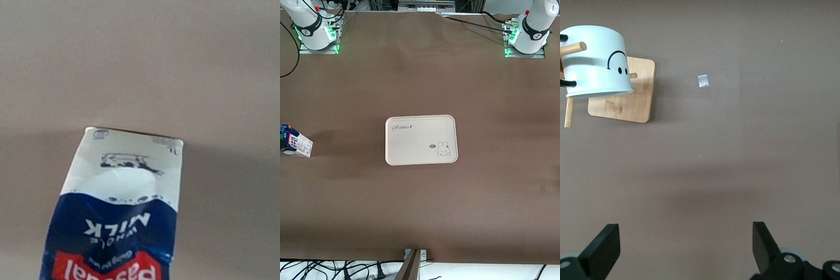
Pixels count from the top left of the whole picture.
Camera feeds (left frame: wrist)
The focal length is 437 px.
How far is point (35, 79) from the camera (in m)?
0.319
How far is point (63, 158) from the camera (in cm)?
34.3
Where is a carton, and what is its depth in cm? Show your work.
Location: (116, 258)
Endpoints: (40, 269), (168, 272)
Size in pixels = sqrt((168 - 40)^2 + (272 - 269)^2) = 128 px
Actual size: about 5.3 cm
Distance = focal length * actual size / size in pixels = 437 * 5.3 / 128 = 18.1 cm
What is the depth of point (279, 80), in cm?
30.2
